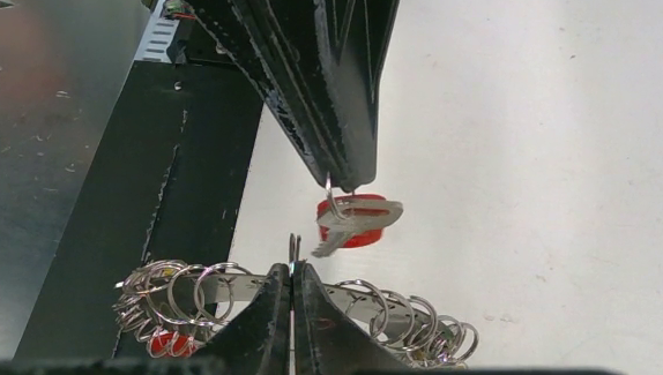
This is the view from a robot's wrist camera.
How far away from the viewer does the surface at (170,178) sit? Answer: around 39.5 centimeters
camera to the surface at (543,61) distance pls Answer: around 47.7 centimeters
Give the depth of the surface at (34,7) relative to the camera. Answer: around 48.3 centimeters
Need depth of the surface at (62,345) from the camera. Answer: around 32.4 centimeters
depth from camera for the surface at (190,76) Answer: around 44.8 centimeters
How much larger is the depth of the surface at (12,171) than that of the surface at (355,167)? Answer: around 25.3 centimeters
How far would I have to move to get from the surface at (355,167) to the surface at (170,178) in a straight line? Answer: around 29.2 centimeters
